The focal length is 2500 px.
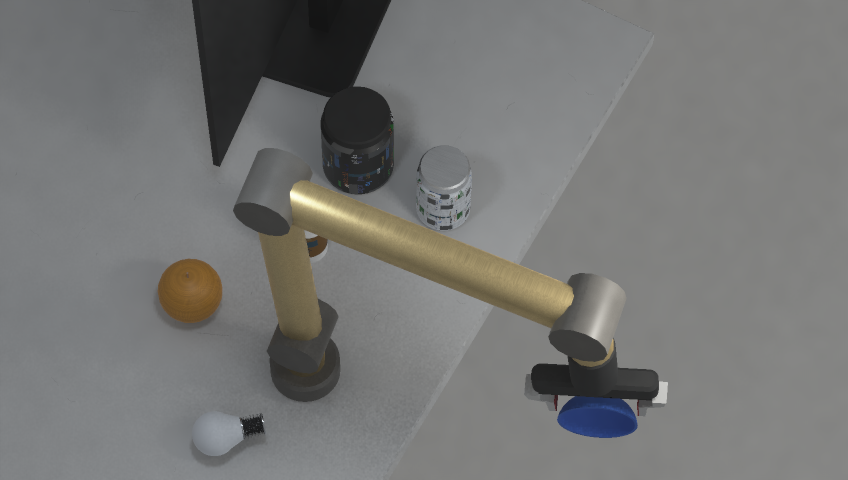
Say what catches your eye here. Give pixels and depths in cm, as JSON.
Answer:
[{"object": "bowl", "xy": [597, 417], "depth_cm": 274.2}, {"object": "jar", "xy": [443, 188], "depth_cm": 288.1}]

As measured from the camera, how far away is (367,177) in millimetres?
2953

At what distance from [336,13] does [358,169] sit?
0.854 ft

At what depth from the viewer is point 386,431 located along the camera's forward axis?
9.342 ft

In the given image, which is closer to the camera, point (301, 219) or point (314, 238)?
point (301, 219)

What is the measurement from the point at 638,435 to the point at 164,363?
1.09 metres

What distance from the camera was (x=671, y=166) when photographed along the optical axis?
3.99 metres

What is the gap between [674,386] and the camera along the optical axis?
3.80 meters

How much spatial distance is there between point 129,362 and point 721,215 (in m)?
1.34

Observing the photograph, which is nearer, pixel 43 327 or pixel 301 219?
pixel 301 219

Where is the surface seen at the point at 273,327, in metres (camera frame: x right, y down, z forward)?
(-0.175, 0.102, 2.908)

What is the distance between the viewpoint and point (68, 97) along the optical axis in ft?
10.02

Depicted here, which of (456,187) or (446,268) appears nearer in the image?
(446,268)

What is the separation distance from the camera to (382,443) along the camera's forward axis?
9.319 feet

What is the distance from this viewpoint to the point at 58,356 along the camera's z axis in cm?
288.8

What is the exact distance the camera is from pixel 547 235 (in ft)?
12.88

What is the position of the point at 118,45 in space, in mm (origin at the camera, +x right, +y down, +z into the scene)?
(-377, -240, 3089)

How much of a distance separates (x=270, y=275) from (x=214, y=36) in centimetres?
26.7
